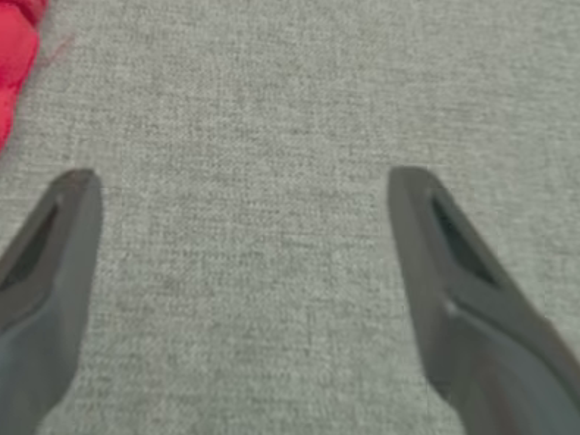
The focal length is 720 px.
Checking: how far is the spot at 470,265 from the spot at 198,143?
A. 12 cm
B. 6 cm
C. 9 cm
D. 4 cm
C. 9 cm
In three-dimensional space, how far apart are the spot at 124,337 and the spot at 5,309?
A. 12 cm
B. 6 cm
B. 6 cm
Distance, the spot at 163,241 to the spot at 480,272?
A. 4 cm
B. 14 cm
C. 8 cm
C. 8 cm
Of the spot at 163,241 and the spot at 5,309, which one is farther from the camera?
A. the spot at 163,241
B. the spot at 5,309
A. the spot at 163,241
